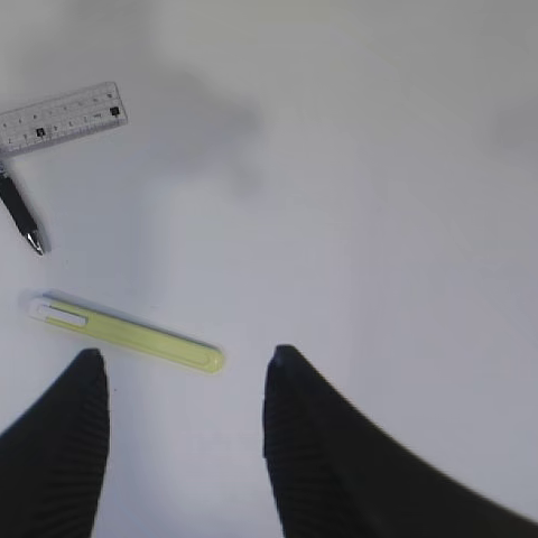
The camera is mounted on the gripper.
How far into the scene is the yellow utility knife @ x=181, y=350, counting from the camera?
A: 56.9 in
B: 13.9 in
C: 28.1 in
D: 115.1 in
B
